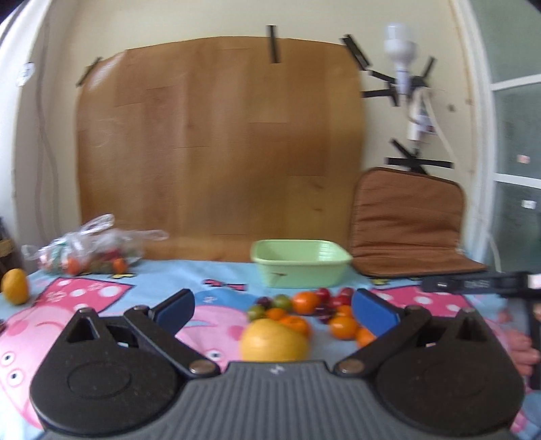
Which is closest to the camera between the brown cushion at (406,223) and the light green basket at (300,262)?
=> The light green basket.
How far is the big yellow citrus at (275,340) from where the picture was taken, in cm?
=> 20.5 cm.
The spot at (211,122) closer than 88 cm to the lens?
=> Yes.
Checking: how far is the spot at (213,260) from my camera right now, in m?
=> 0.573 m.
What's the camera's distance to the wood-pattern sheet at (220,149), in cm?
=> 53.1 cm.
